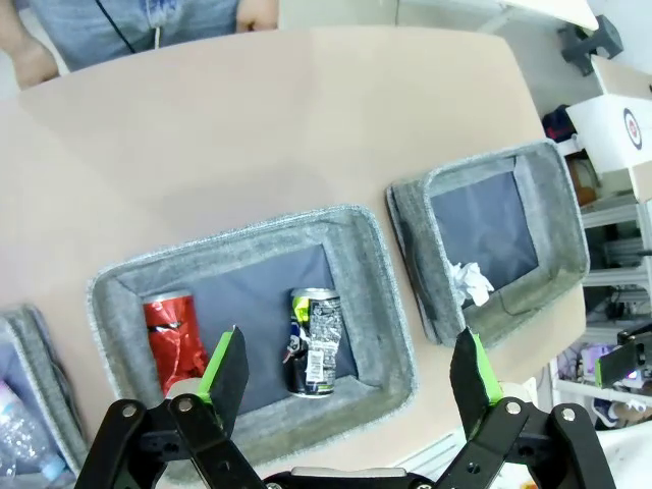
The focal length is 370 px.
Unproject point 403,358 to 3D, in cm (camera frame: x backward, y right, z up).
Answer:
(-37.2, 7.8, -11.4)

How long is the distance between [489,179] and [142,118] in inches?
18.87

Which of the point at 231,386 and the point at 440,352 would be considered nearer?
the point at 231,386

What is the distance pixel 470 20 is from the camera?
1783 mm

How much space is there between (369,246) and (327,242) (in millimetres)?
57

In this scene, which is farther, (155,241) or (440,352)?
(440,352)

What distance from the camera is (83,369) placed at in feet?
1.071

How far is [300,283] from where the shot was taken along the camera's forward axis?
1.347 ft

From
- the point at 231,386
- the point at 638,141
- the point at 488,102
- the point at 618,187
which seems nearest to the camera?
the point at 231,386

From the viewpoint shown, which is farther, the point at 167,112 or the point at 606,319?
the point at 606,319

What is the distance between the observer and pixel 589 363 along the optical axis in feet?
5.745

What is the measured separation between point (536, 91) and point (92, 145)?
95.50 inches

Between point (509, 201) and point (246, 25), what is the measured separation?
0.473m

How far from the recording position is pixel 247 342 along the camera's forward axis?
38.6 centimetres

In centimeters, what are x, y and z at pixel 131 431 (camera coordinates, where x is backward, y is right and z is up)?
(-8.3, -5.4, -5.0)

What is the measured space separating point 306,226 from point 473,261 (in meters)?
0.244

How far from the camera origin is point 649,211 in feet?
3.424

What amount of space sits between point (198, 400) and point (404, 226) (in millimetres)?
372

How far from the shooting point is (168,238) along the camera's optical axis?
37.2 centimetres

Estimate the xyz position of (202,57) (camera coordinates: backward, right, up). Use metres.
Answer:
(-0.394, -0.157, 0.236)

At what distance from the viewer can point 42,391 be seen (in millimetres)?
255

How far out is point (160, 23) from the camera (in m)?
0.401

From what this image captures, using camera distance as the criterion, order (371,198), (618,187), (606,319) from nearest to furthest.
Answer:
(371,198)
(606,319)
(618,187)
